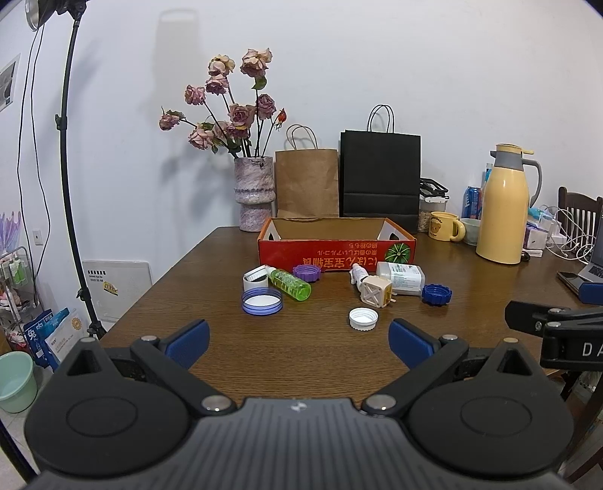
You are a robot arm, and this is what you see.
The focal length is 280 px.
Query: Are the camera and the light stand at pixel (65,169) separated by more than 39 cm?
Result: yes
Query: Is the camera closer to the white cap at pixel (363,318) than to the spot at pixel (420,31)?
Result: yes
Query: Which has more distance from the camera: the brown bag at pixel (306,183) or the wide blue-rimmed lid at pixel (262,300)?
Result: the brown bag
Query: Which would the camera see as farther away: the dark blue cap at pixel (437,294) or the wooden table at pixel (302,354)?
Result: the dark blue cap
Query: How far is the black bag at pixel (379,175) from where the picture was taken? (Unit: cm)
Result: 83.3 cm
Query: Find the depth of the white jar at pixel (254,276). (Unit: cm)
Result: 47.4 cm
Query: How far back from the beige plug cube at pixel (375,290) is the spot at pixel (394,37) along the optical axis? (Unit: cm)
Result: 33.7 cm
Query: Which of the green bottle at pixel (290,282) or the red cardboard box at pixel (338,254) is the shorter distance from the camera?
Result: the green bottle
